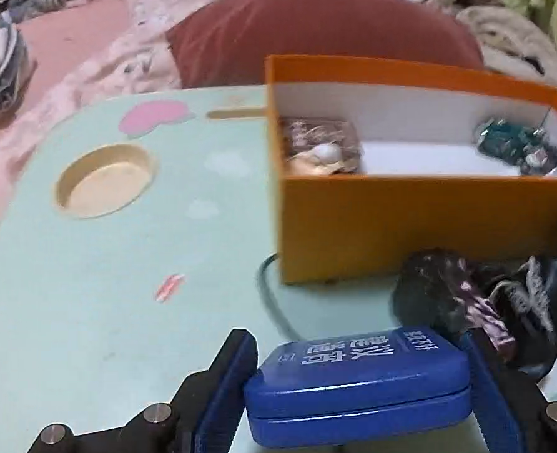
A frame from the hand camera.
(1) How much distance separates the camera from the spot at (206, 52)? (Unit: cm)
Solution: 36.5 cm
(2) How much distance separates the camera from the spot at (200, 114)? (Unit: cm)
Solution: 30.2 cm
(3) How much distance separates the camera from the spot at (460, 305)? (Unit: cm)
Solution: 13.4 cm
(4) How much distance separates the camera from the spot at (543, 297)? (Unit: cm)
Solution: 13.6 cm
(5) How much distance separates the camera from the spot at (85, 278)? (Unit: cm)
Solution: 19.2 cm
